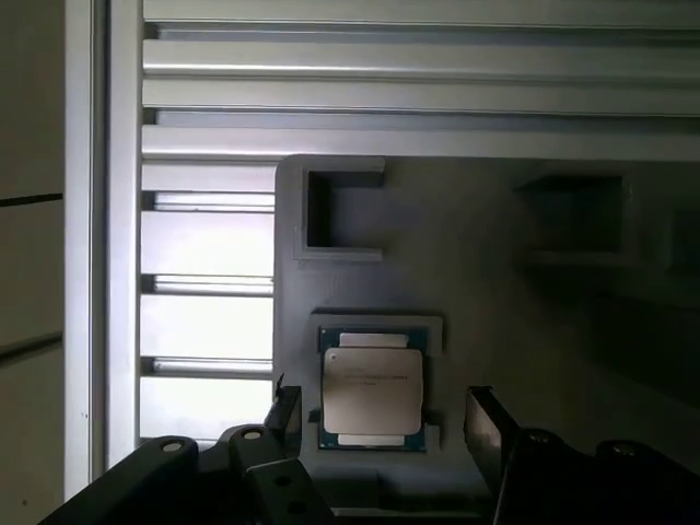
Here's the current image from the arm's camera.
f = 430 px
d(the cpu at [372, 387], the surface at [171, 72]): 7 inches
the cpu at [372, 387] depth from viewpoint: 7 inches
the surface at [101, 22] z-depth: 8 inches
viewer distance to the surface at [101, 211]: 8 inches
the surface at [171, 72] depth (from camera): 8 inches
